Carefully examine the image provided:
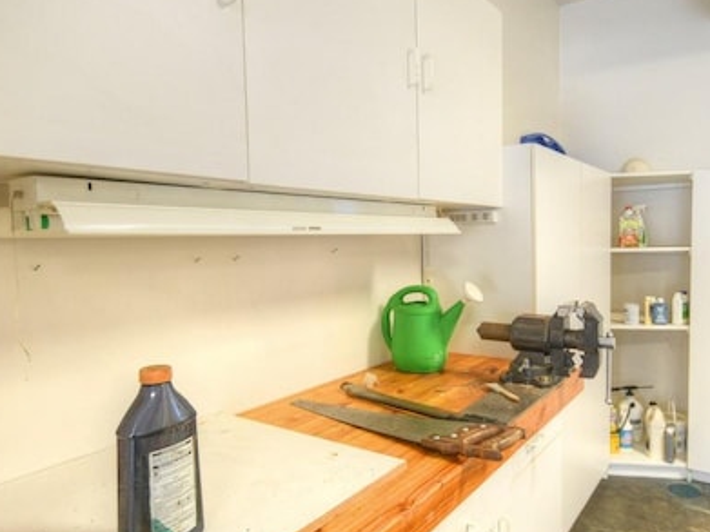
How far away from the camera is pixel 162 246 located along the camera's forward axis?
3.89 feet

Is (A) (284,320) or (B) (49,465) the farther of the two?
(A) (284,320)

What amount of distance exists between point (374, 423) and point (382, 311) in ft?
2.06

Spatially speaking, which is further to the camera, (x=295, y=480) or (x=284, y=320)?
(x=284, y=320)

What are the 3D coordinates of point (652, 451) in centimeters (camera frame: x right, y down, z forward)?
(174, 108, 250)

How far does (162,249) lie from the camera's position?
46.7 inches

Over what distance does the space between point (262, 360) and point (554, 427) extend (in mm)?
922

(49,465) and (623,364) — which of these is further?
(623,364)

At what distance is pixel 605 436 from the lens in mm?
2436

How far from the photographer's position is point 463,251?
5.96ft

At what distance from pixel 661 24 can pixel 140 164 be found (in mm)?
3215

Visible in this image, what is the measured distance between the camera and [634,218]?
2522 mm

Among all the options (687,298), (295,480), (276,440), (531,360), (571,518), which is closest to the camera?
(295,480)

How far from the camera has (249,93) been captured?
2.98 ft

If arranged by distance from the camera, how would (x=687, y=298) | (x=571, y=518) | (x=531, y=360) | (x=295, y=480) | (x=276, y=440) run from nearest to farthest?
(x=295, y=480) < (x=276, y=440) < (x=531, y=360) < (x=571, y=518) < (x=687, y=298)

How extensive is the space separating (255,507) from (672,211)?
9.49 ft

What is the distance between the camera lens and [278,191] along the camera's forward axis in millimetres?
1070

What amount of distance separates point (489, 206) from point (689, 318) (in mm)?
1664

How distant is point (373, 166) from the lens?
117 cm

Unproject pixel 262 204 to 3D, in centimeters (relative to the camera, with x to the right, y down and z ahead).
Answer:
(-19, -14, 106)

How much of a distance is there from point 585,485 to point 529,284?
1208 mm

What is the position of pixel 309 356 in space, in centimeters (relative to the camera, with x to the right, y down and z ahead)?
(-12, 28, 151)

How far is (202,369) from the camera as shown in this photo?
1263mm
